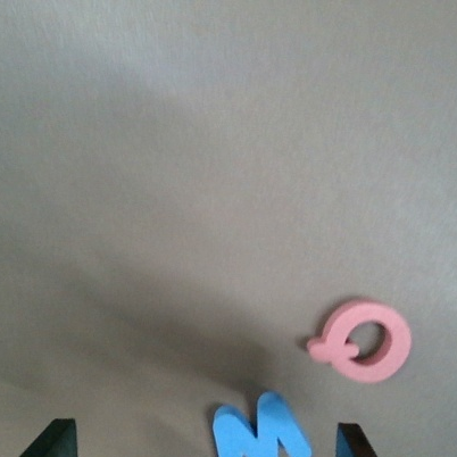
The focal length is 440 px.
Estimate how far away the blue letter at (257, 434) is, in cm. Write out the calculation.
True span: about 3.5 cm
Edges: (217, 447), (297, 423)
Span in the image = sqrt((297 - 217)^2 + (447 - 423)^2) = 84 px
Depth = focal length * true span / span in the image = 440 * 3.5 / 84 = 18.3 cm
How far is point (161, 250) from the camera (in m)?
0.172
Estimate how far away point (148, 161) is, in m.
0.164
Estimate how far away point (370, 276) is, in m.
0.173
